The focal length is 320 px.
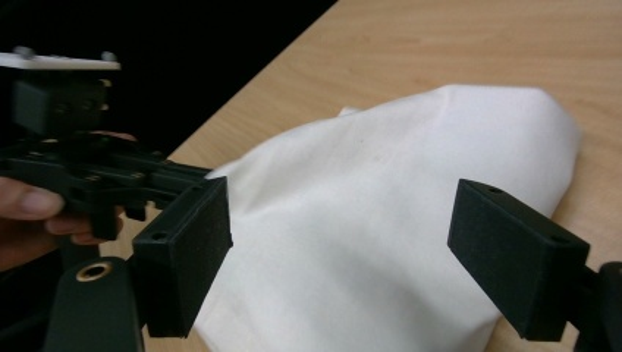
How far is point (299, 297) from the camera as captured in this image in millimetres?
159

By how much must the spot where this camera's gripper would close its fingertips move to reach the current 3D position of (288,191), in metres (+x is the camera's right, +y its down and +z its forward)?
(-0.023, 0.003, 0.090)

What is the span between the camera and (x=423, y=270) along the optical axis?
0.140 meters

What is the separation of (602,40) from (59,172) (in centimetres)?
34.2

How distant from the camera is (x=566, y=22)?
0.226 metres

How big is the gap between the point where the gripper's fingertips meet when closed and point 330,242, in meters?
0.064

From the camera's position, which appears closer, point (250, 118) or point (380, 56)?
point (380, 56)

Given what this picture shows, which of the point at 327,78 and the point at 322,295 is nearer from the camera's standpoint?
the point at 322,295

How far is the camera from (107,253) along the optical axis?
0.358 meters

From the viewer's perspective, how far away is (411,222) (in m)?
0.158

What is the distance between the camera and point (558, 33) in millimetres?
224

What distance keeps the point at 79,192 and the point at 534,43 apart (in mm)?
321

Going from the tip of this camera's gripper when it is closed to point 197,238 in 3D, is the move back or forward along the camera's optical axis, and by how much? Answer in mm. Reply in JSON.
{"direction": "back", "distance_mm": 37}

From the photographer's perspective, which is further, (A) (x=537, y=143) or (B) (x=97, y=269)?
(A) (x=537, y=143)

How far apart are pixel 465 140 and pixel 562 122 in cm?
4.6

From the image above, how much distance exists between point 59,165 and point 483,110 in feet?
0.804

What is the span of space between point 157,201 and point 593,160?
241 millimetres

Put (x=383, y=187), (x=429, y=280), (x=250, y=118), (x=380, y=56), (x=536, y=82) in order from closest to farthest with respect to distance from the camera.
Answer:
(x=429, y=280) < (x=383, y=187) < (x=536, y=82) < (x=380, y=56) < (x=250, y=118)

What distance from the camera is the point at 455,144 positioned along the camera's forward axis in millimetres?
170

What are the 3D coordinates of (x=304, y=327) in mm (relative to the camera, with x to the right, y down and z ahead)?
(-3, 72, 150)

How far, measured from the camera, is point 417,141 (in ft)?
0.594

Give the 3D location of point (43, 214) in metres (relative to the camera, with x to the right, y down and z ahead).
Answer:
(-0.158, 0.023, 0.187)

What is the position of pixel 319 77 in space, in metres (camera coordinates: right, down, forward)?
(0.010, -0.114, 0.369)

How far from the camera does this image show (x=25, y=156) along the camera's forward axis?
19.0cm

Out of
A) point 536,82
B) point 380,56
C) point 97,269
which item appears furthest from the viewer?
point 380,56

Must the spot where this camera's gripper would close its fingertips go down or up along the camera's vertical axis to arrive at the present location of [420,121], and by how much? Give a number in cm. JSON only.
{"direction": "up", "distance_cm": 3.9}

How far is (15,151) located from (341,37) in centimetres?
34.9
